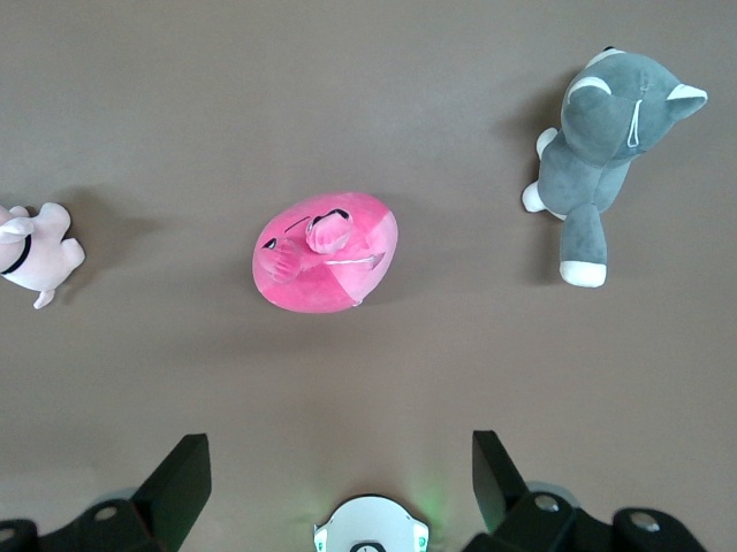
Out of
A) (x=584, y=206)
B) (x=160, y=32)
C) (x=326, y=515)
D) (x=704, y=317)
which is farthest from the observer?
(x=326, y=515)

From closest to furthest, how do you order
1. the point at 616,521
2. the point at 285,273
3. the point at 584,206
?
the point at 616,521 < the point at 285,273 < the point at 584,206

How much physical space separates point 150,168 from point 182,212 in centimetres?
7.3

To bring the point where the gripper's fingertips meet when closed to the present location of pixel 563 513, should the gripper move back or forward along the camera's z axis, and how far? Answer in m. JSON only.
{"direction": "back", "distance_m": 0.064}

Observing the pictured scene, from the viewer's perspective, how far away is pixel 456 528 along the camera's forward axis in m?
0.734

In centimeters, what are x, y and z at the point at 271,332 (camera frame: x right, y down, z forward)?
(-14.9, 8.3, 66.7)

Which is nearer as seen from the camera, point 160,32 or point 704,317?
point 160,32

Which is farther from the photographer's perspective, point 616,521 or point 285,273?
point 285,273

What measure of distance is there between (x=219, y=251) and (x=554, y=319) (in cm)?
49.9

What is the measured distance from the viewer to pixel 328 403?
689 mm

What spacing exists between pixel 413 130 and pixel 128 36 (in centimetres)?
39.6

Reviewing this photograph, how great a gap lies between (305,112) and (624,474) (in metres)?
0.740

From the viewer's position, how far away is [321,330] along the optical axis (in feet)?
2.181

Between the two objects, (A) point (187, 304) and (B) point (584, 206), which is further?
(A) point (187, 304)

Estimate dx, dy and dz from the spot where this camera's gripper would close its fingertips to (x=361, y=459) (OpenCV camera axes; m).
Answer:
(-0.005, 0.231, 0.546)

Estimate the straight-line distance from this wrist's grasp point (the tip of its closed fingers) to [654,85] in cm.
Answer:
48.0

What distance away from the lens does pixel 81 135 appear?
608 mm

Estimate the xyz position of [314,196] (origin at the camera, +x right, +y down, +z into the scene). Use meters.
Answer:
(-0.078, -0.114, 0.622)

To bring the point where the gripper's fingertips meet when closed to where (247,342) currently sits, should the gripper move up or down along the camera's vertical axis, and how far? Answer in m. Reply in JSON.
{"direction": "down", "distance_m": 0.037}

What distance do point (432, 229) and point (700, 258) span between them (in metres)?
0.386

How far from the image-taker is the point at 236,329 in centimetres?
66.6

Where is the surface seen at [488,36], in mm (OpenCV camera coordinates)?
(152, -313, 572)

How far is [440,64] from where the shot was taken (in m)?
0.581

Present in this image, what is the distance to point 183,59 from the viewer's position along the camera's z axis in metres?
0.585

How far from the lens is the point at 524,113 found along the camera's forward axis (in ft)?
1.942

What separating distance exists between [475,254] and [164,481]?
56.2cm

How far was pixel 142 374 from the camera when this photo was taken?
685 mm
